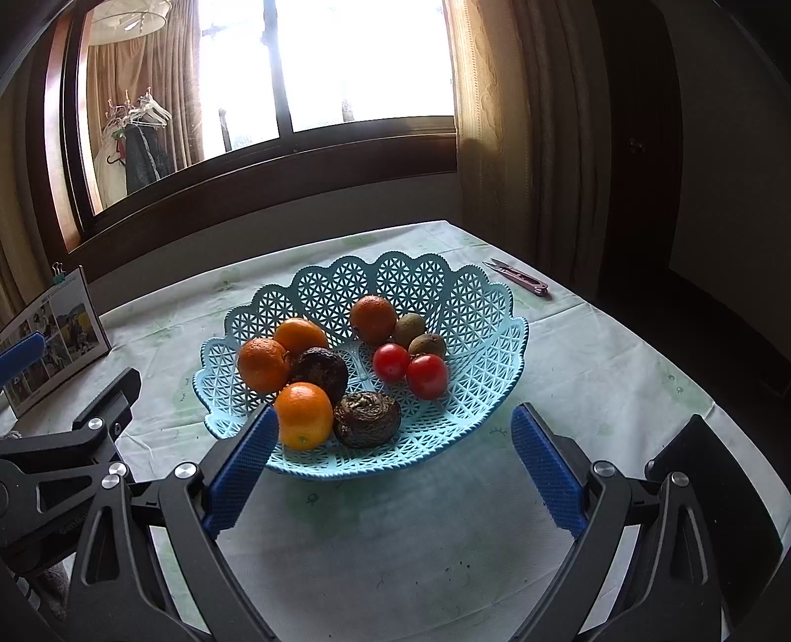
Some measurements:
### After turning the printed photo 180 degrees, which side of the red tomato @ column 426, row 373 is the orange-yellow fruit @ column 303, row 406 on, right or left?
Right

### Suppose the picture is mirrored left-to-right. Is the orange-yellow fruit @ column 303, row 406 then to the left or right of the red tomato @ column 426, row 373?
Right

